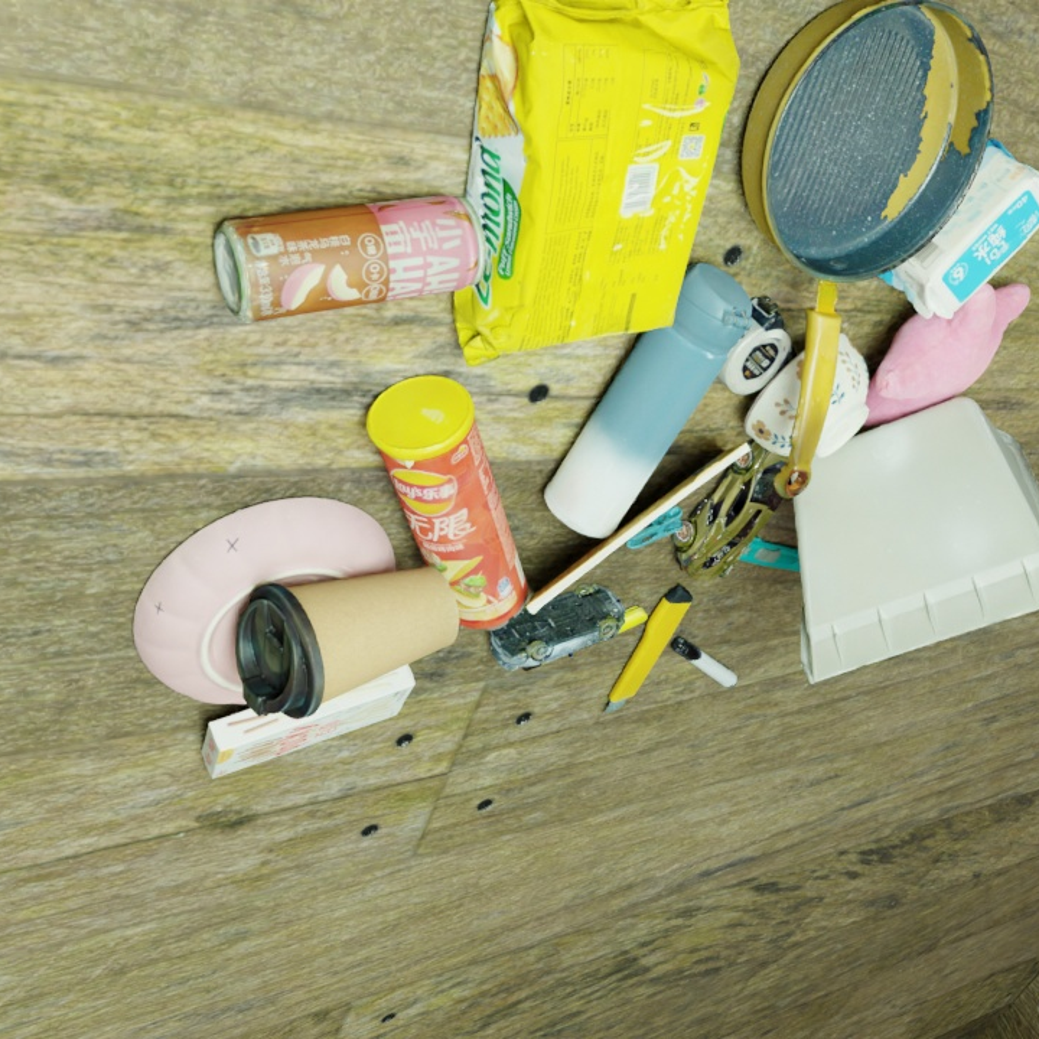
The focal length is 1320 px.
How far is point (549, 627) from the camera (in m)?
1.113
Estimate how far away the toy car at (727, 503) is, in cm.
116.8
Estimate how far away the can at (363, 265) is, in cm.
77.1
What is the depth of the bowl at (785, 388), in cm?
108.2
